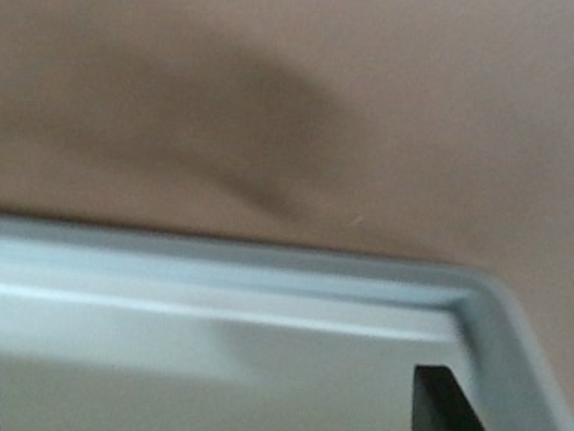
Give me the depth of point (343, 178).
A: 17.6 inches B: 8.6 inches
B

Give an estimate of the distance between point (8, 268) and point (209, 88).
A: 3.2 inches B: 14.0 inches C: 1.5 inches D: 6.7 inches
A

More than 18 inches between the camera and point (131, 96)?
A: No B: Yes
A

